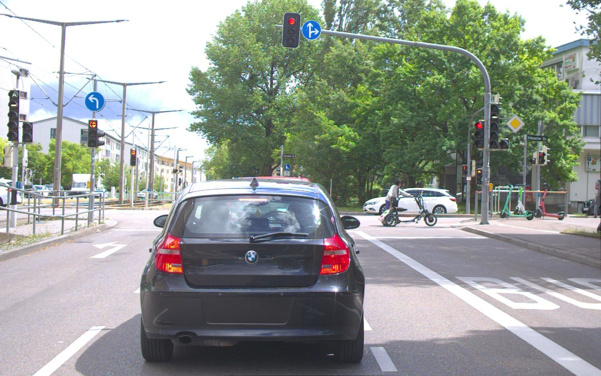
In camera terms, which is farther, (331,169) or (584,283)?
(331,169)

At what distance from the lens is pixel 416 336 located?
994 cm

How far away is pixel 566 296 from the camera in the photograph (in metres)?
13.6

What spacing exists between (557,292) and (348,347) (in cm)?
673

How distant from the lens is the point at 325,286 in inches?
308

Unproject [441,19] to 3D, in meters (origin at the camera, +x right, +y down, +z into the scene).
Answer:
(8.29, -9.44, 61.97)

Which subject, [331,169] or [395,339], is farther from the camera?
[331,169]

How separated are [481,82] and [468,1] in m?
6.13

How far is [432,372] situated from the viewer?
818 cm

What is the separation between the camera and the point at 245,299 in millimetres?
7398

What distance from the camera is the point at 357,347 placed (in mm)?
8092

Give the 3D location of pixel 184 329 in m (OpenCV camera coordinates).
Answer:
(-0.82, 1.04, 7.74)

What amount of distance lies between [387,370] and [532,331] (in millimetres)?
2661

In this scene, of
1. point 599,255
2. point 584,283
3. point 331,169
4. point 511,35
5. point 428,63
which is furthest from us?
point 331,169

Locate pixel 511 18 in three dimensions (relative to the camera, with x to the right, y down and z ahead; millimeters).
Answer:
(12800, -9898, 64578)

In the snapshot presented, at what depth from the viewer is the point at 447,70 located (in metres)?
61.1

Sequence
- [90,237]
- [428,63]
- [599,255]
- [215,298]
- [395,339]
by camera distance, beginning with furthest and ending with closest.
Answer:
[428,63]
[90,237]
[599,255]
[395,339]
[215,298]

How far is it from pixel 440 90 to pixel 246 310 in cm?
5259

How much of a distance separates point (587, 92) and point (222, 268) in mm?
60326

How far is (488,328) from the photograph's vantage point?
10.5 m

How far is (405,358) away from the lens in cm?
872

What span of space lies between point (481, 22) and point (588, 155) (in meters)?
9.59

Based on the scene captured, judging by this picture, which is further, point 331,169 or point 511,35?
point 331,169
